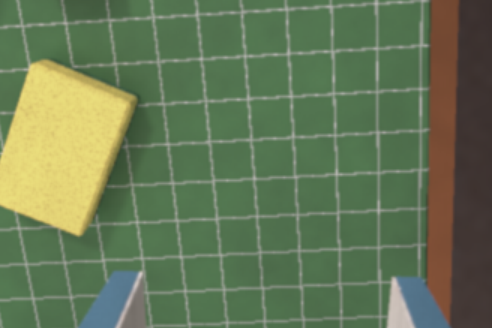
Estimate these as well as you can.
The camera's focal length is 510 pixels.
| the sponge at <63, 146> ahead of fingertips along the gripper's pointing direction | 17.6 cm |
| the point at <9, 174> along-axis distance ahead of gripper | 17.5 cm |
